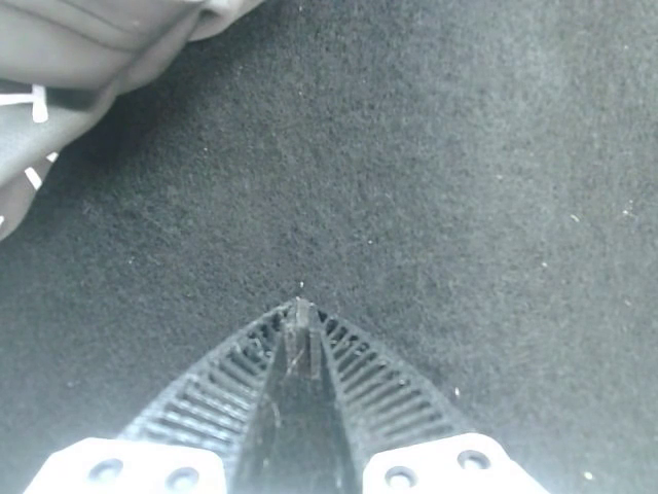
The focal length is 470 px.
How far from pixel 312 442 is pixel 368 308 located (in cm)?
4.1

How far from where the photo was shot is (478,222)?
0.470 ft

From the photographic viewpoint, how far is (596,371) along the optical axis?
0.134 meters

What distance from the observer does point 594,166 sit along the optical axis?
0.470ft

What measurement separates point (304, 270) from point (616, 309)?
9.2 cm

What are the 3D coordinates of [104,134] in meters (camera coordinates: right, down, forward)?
(-0.074, -0.036, 0.160)

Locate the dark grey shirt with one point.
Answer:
(72, 72)

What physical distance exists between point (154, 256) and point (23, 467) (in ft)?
0.256

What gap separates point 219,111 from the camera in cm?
15.6

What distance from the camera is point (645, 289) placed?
0.136 m

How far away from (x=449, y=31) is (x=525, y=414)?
12.0 centimetres

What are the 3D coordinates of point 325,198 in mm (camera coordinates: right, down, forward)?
(1, -13, 149)

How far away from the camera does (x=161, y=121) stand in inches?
6.21

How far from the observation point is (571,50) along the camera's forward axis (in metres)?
0.149

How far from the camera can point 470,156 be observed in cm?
14.6
